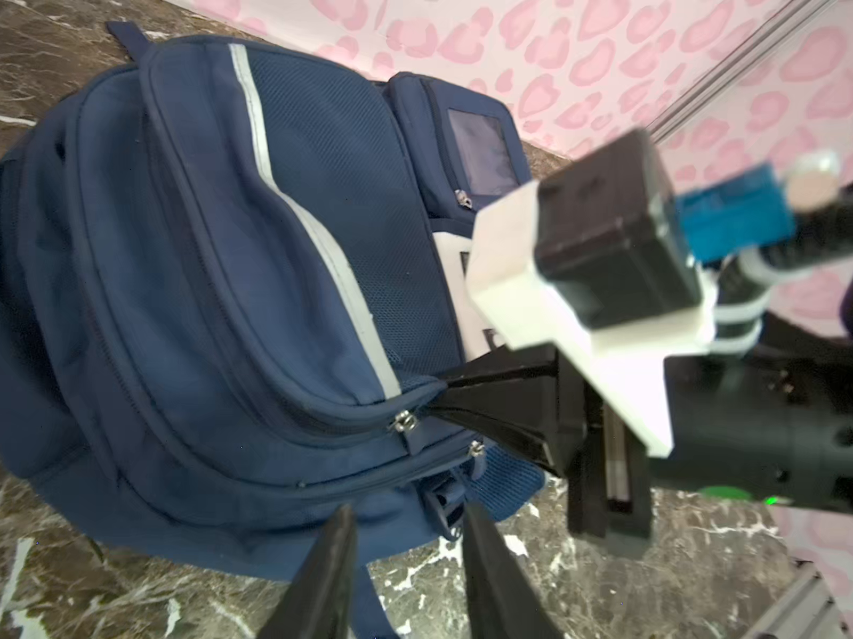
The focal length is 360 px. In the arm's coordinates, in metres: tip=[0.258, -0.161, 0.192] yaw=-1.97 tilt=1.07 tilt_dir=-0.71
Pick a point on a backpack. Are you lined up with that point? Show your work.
Backpack: pixel (201, 298)
Going straight down, the gripper lands at: (307, 528)
Gap right in the picture ~ -0.066 m
Gap up in the picture ~ 0.077 m
Picture right, in the arm's axes = (cos(yaw), sin(yaw)) = (cos(-1.97), sin(-1.97)) = (-0.389, -0.921)
Picture up, in the arm's axes = (-sin(yaw), cos(yaw)) = (0.921, -0.389)
Move = gap right * picture right + gap up * picture up = -0.066 * (-0.389, -0.921) + 0.077 * (0.921, -0.389) = (0.097, 0.031) m
New position = tip + move = (0.258, -0.161) + (0.097, 0.031) = (0.355, -0.130) m
Distance to move = sqrt(0.097**2 + 0.031**2) = 0.102 m
Lined up (within 0.02 m)? 0.102 >= 0.02, so no
